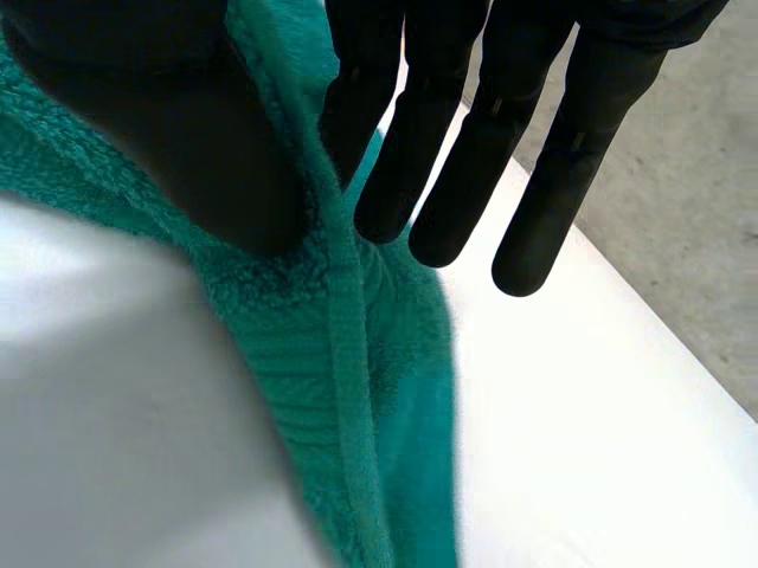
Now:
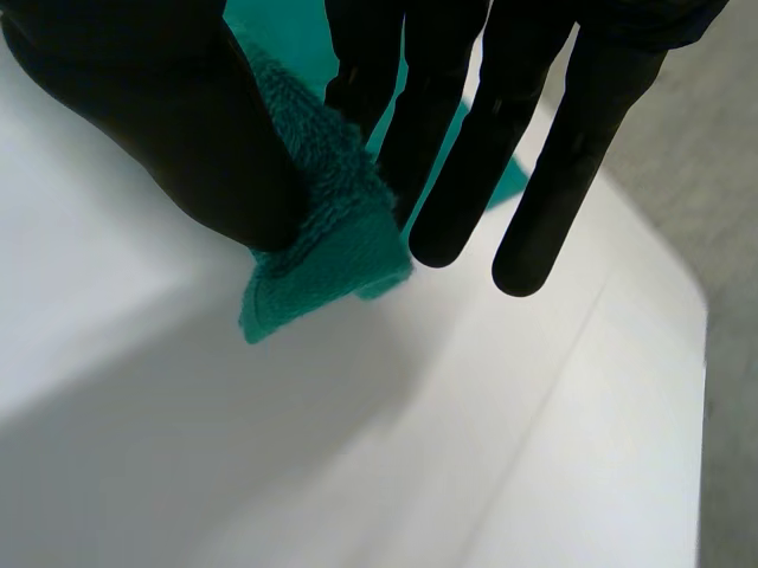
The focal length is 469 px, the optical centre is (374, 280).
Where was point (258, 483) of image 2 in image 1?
out of view
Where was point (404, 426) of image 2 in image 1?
out of view
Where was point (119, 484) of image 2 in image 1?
out of view
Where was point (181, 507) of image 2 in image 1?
out of view
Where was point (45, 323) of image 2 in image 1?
out of view
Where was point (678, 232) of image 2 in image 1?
out of view
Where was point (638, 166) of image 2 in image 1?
[741, 350]
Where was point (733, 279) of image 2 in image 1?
out of view
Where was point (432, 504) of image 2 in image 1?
out of view
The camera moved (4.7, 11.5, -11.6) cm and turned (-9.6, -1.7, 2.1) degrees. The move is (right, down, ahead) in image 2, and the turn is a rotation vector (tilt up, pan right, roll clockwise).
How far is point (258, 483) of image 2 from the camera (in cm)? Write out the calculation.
Same point in image 1: out of view, so can't triangulate
Depth by eye ≈ 16.4 cm
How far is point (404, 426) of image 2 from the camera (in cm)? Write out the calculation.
Same point in image 1: out of view, so can't triangulate
Depth by eye ≈ 20.5 cm
